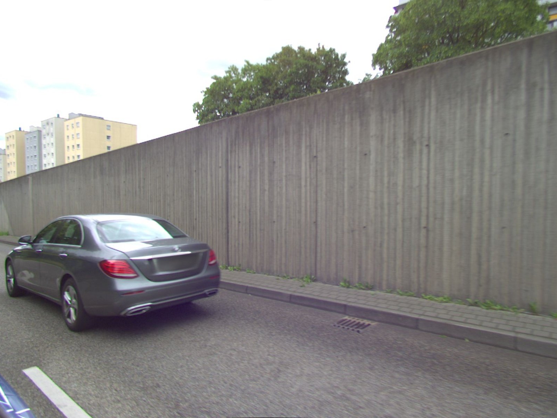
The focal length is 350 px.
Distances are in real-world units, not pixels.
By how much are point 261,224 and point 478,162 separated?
3.92m

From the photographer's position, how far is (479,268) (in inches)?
182

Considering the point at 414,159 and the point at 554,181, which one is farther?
the point at 414,159

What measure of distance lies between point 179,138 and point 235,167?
7.31ft

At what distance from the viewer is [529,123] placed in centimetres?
426

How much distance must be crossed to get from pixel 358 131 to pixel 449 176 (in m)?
1.53

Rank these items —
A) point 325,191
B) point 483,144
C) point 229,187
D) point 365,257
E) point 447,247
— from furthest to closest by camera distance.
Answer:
1. point 229,187
2. point 325,191
3. point 365,257
4. point 447,247
5. point 483,144

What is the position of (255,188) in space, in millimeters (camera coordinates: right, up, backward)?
(-463, 408, -7045)

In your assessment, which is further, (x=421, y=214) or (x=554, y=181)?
(x=421, y=214)

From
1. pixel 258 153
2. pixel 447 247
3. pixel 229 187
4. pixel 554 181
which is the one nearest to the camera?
pixel 554 181

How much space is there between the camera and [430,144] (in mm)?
4988

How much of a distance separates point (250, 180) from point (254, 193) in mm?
280

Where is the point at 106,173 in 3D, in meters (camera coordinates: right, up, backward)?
(-5.82, 1.15, -11.59)

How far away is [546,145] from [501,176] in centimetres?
55

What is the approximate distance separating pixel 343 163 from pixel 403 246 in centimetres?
162

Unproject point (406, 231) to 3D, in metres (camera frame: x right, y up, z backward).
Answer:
(1.89, -0.33, -5.21)

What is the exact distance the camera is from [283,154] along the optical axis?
6.59 m

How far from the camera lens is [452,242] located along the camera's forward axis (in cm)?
482

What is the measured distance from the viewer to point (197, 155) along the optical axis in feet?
27.2

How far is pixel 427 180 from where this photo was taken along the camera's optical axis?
498 centimetres

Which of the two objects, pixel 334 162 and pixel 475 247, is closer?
pixel 475 247

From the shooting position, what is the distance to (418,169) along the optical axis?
16.7 feet

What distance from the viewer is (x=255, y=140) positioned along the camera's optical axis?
7025 mm
